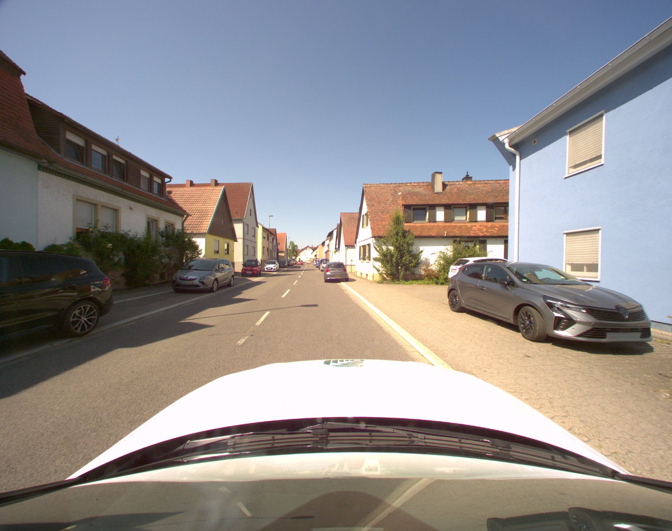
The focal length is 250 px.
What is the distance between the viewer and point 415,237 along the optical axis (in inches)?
682

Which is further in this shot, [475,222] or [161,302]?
[475,222]

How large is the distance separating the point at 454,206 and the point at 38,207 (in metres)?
20.5

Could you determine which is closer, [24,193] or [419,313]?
[419,313]

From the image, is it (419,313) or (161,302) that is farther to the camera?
(161,302)

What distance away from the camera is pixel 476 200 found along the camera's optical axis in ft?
56.6

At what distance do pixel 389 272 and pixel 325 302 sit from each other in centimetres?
899

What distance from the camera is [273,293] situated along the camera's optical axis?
1133cm

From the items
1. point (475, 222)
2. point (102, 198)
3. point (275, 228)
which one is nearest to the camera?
point (102, 198)

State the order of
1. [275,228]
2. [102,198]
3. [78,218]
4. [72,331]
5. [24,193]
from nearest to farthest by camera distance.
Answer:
[72,331] < [24,193] < [78,218] < [102,198] < [275,228]

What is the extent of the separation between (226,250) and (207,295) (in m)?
16.2

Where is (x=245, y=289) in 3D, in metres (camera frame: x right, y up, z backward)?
(-5.15, -1.35, -13.63)

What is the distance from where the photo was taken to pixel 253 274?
2352cm

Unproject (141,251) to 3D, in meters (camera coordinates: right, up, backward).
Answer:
(-9.59, 0.60, -12.09)

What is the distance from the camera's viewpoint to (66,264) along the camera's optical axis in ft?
16.4

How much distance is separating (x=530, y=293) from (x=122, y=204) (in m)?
15.9

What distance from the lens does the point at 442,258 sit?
15.8 meters

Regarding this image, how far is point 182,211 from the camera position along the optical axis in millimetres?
16466

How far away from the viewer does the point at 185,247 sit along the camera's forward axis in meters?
15.1

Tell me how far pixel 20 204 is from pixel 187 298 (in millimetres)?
5441

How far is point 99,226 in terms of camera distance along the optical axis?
10577 millimetres

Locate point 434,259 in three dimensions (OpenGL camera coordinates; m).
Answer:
(6.19, 0.29, -16.56)

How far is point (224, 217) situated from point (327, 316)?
22.2m
